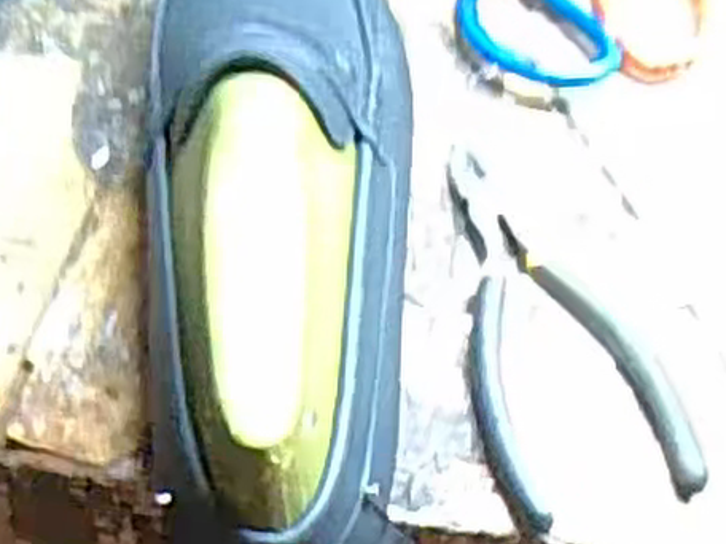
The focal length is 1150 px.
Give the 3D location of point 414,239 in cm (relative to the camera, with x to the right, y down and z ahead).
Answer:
(2.0, -1.3, 44.9)

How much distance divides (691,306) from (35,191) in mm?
257

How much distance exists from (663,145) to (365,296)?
0.167 meters

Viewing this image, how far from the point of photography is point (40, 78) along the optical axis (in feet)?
1.596

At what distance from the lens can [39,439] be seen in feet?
1.315

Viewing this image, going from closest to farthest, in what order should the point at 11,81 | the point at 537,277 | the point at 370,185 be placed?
the point at 370,185, the point at 537,277, the point at 11,81

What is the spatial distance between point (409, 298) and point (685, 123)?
0.459ft

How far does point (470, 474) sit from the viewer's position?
399mm

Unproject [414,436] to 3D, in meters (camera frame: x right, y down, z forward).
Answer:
(0.018, 0.058, 0.407)

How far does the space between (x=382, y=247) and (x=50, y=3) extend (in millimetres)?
222

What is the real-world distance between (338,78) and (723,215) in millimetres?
162

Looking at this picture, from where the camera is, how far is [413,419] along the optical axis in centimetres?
41.0

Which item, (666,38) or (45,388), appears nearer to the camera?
(45,388)

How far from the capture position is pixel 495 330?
16.45 inches

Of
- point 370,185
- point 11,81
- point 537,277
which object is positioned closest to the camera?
point 370,185

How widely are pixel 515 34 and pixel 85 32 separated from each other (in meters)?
0.189

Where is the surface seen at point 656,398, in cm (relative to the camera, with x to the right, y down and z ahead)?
(10.1, 4.3, 40.6)

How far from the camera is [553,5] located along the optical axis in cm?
50.6

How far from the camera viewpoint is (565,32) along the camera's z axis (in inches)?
19.58

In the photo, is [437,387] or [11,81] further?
[11,81]

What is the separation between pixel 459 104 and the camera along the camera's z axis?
48.2 cm

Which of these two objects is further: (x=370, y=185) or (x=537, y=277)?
(x=537, y=277)

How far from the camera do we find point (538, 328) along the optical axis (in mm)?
432
